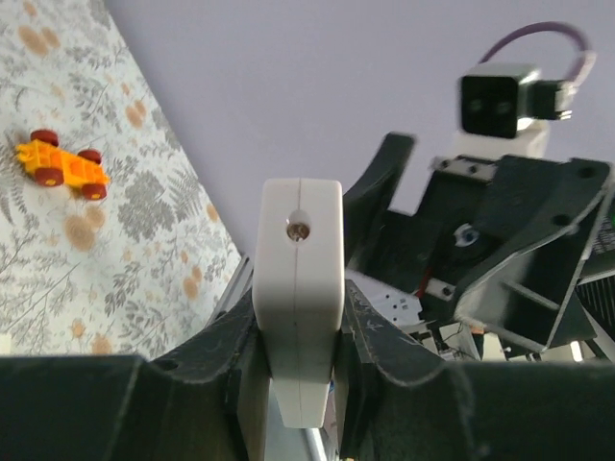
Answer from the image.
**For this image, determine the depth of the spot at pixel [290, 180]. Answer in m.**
about 0.102 meters

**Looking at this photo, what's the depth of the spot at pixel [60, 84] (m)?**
about 0.558 meters

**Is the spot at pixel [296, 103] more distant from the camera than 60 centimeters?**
yes

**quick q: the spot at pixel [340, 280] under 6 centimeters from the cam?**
no

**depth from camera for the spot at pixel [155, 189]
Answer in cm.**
about 68.5 centimeters

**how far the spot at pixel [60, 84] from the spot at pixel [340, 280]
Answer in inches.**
about 24.1 inches

